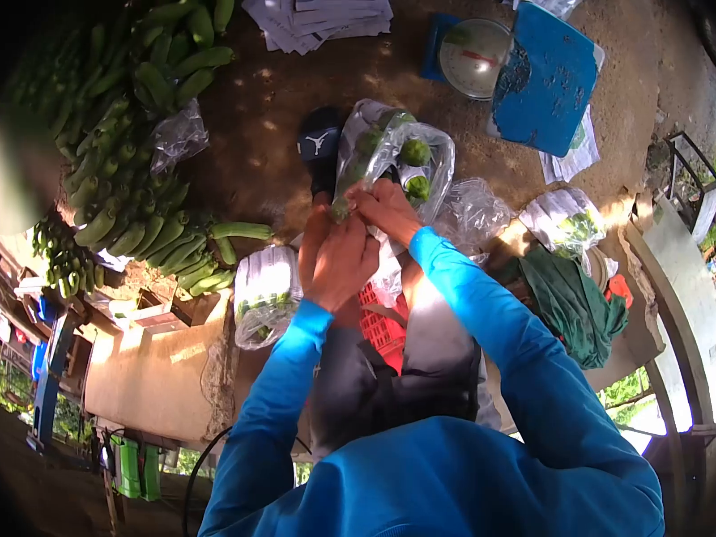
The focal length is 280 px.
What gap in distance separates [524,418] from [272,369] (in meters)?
0.314

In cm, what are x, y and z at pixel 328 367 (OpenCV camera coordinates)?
(-5.0, 16.4, 43.7)

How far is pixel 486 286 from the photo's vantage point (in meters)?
0.316

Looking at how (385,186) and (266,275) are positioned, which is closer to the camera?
(385,186)

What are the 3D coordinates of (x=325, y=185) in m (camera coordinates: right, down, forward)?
(-0.081, -0.205, 0.658)

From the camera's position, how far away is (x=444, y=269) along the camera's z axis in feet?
1.115

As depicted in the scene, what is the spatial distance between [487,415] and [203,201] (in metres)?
1.110

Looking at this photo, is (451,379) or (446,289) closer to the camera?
(446,289)

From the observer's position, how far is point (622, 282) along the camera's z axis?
2.777 feet

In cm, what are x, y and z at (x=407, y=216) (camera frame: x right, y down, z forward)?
(6.8, -7.2, 37.0)

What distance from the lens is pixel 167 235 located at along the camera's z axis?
0.694 meters

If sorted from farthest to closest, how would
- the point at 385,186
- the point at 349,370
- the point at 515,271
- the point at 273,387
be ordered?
the point at 515,271 > the point at 349,370 > the point at 385,186 > the point at 273,387

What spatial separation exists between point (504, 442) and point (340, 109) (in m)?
0.749

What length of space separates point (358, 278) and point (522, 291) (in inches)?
40.83

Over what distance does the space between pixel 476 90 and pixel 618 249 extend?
1.277 meters

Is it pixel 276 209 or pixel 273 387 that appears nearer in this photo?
pixel 273 387

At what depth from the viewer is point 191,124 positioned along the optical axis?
54.5 cm

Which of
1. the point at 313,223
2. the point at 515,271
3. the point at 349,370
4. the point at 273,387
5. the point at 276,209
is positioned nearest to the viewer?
the point at 273,387

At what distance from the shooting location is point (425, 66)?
21.57 inches

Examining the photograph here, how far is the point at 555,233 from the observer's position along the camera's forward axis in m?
0.750

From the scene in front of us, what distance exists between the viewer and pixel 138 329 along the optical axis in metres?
1.371

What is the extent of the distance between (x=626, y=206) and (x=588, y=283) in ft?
1.918

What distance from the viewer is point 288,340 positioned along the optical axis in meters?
0.355
